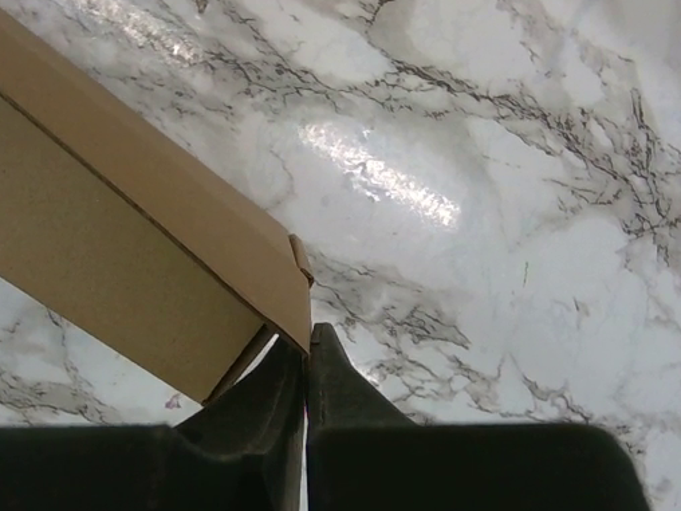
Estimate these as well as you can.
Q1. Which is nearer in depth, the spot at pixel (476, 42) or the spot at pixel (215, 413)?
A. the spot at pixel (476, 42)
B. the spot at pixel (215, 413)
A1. B.

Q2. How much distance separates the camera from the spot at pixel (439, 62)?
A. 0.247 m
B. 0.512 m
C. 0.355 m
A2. A.

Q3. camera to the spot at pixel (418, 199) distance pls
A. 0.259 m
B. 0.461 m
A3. A.

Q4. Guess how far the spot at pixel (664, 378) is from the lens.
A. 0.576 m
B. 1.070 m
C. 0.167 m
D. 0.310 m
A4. D.

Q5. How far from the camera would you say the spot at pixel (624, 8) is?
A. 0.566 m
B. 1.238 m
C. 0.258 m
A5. C.

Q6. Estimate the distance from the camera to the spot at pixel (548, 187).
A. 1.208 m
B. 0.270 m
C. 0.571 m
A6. B.

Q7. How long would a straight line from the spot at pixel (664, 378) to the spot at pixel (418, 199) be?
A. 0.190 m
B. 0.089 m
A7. A.

